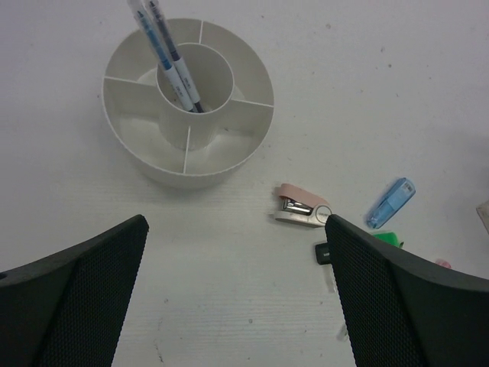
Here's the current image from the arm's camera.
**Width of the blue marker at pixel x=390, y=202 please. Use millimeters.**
25 mm

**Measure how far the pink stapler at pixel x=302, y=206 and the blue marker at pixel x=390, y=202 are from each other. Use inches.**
5.0 in

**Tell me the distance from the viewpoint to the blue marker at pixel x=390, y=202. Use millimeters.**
376 mm

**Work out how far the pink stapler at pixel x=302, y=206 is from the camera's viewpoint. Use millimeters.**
336 mm

